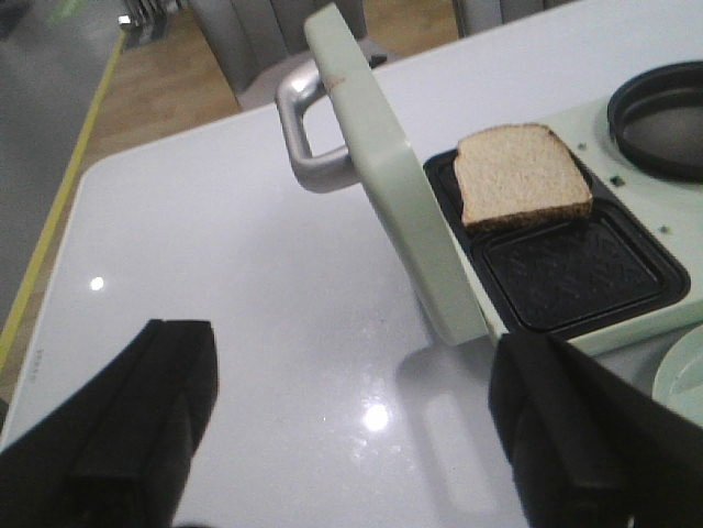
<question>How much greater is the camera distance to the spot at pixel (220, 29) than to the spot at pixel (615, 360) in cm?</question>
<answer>Around 102.2 cm</answer>
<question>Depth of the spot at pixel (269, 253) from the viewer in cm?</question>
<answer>Around 60.8 cm</answer>
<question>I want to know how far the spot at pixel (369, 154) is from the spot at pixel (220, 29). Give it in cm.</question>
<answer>Around 132.1 cm</answer>
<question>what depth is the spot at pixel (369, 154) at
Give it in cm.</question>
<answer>Around 28.1 cm</answer>
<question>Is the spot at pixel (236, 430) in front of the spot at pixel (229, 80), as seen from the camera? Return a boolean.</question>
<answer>True</answer>
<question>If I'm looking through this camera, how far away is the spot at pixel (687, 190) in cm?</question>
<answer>Around 44.7 cm</answer>
